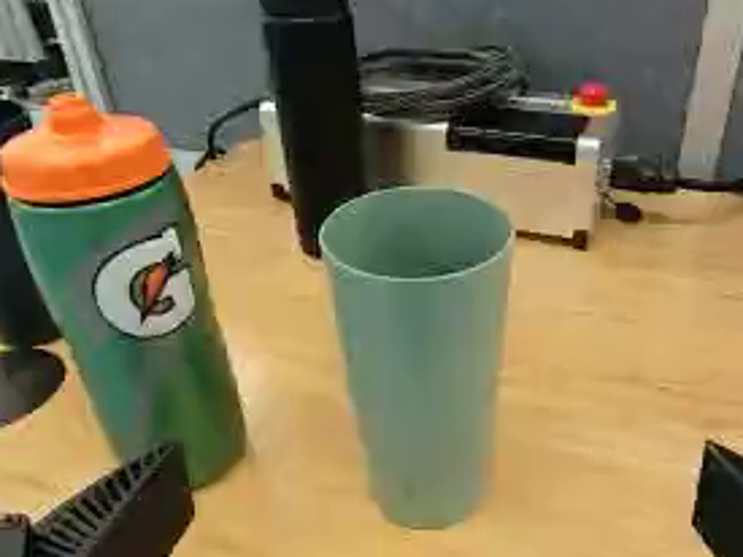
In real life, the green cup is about 6.8 inches long.
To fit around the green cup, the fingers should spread 2.7 inches.
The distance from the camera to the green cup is 13.1 inches.
